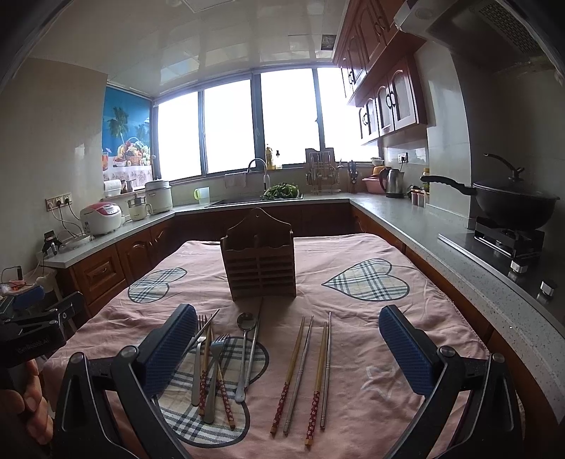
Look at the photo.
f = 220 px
**Sweeping your eyes across from the left edge, would the kettle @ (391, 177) be seen before or after the midpoint?**
after

**Nudge the kettle a little leftward in the picture: are the rice cooker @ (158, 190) and the kettle then closer together or further apart?**
closer together

**Suppose the photo fades out column by column, beginning on the left. Is the rice cooker gone before the middle of the picture?**
yes

